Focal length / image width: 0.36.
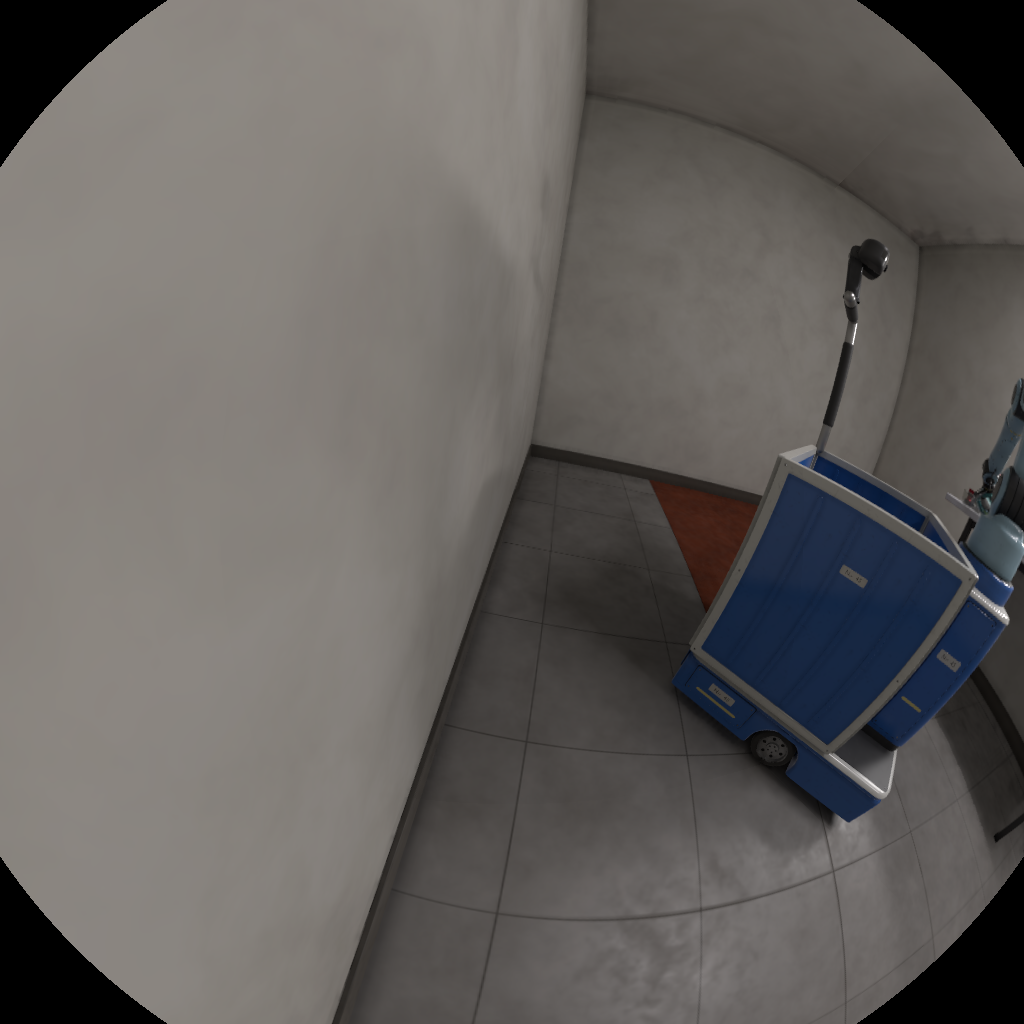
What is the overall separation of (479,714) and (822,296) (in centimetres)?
289.3

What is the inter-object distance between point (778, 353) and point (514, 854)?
267.4cm

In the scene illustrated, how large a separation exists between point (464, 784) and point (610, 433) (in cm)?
204.0

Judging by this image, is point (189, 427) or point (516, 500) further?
point (516, 500)

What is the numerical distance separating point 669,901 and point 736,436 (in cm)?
239.4

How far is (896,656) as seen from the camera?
15.13 inches

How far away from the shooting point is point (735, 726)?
695mm

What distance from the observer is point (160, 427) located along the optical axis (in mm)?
79

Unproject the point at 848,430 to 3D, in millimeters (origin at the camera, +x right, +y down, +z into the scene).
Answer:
(2430, -589, 1862)

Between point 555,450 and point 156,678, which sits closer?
point 156,678

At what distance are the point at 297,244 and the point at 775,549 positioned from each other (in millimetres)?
799

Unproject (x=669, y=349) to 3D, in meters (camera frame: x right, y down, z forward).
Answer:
(0.930, -0.960, 1.920)

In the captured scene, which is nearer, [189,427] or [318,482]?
[189,427]

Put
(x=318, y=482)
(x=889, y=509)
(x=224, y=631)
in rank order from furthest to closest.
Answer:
(x=889, y=509) → (x=318, y=482) → (x=224, y=631)

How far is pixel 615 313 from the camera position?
1.880 metres

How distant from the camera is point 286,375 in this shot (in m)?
0.138

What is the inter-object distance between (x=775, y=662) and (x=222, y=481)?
0.902 metres

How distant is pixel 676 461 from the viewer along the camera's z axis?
222.6 cm

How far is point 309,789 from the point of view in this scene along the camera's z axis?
0.191 meters

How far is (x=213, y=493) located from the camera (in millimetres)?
110

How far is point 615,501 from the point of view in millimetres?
1924

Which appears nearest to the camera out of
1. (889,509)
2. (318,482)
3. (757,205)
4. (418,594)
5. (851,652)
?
(318,482)

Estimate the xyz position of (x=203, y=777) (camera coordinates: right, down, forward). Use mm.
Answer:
(-139, 120, 95)
